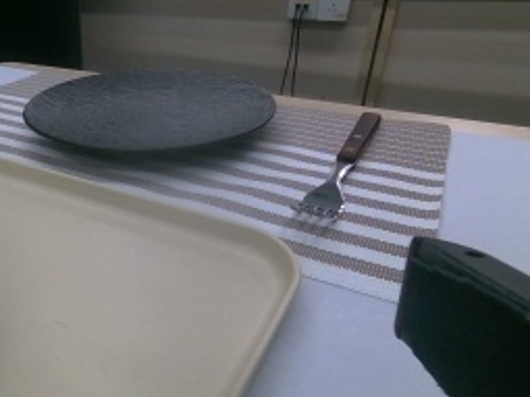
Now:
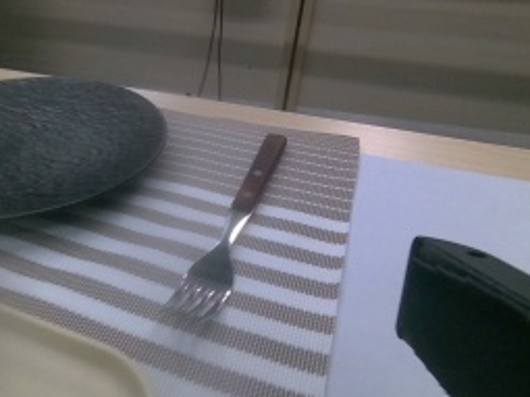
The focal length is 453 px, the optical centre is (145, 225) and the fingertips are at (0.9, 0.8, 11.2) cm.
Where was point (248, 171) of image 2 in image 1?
[348, 137]
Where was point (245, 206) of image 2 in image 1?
[349, 158]
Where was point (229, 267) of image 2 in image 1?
[340, 196]
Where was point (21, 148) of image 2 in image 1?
[147, 116]
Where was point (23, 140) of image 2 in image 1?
[148, 111]
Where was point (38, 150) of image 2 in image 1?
[161, 118]
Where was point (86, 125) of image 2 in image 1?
[200, 103]
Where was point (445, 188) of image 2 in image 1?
out of view
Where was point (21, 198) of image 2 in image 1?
[156, 143]
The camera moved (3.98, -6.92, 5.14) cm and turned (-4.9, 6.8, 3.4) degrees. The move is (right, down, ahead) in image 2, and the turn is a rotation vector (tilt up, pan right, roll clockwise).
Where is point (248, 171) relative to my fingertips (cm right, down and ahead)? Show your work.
Same point in image 1: (348, 137)
Lens distortion: small
Corrected for the turn = (348, 137) rotated by (4.9, -6.8, -3.4) degrees = (283, 91)
Shift in y = 91 - 171 = -80 px
Pixels from centre = 91 - 225 = -134 px
Depth = (focal length × move down - pixels from centre × move ahead) / shift = (453 × (-6.92) - (-134) × 5.14) / (-80) = (-3134.76 - (-688.76)) / (-80) = -2446 / (-80) = 30.6 cm
Right of the camera = (x - centre x) × depth / focal length = (248 - 145) × 30.6 / 453 = 7.0 cm
Down from the camera = (y - centre y) × depth / focal length = (171 - 225) × 30.6 / 453 = -3.6 cm
From the fingertips = (right, down, depth) - fingertips = (7.0, -3.6, 30.6) - (0.9, 0.8, 11.2) = (6.1, -4.4, 19.4) cm
Would closing now pinch that exact spot? no
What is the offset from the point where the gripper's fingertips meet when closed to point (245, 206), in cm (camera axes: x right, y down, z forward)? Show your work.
Same point in image 1: (349, 158)
Lens distortion: small
Corrected for the turn = (349, 158) rotated by (4.9, -6.8, -3.4) degrees = (285, 111)
Shift in y = 111 - 206 = -95 px
Pixels from centre = 111 - 225 = -114 px
Depth = (focal length × move down - pixels from centre × move ahead) / shift = (453 × (-6.92) - (-114) × 5.14) / (-95) = (-3134.76 - (-585.96)) / (-95) = -2548.8 / (-95) = 26.8 cm
Right of the camera = (x - centre x) × depth / focal length = (245 - 145) × 26.8 / 453 = 5.9 cm
Down from the camera = (y - centre y) × depth / focal length = (206 - 225) × 26.8 / 453 = -1.1 cm
From the fingertips = (right, down, depth) - fingertips = (5.9, -1.1, 26.8) - (0.9, 0.8, 11.2) = (5.0, -1.9, 15.6) cm
Would closing now pinch that exact spot? no
